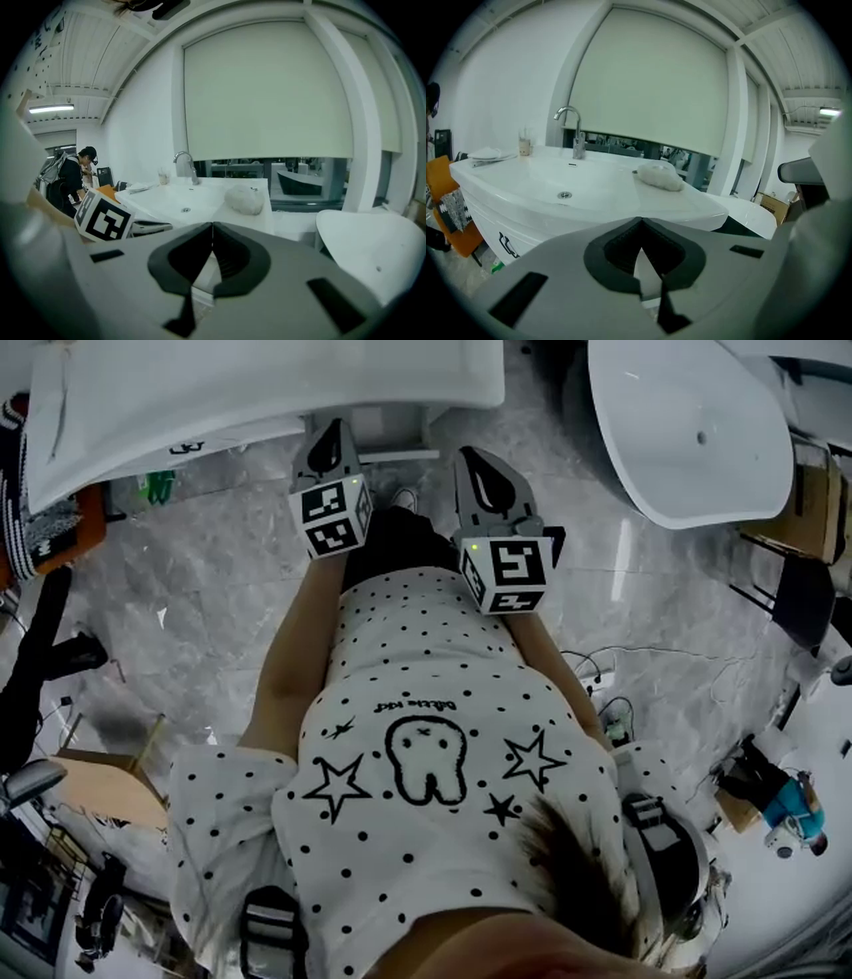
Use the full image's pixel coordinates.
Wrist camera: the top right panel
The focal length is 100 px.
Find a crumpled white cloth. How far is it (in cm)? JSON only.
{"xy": [659, 176], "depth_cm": 34.2}
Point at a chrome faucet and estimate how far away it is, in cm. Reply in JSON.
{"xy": [579, 146], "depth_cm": 45.5}
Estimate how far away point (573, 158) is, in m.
0.483
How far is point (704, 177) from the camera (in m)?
1.351
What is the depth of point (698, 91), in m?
0.736
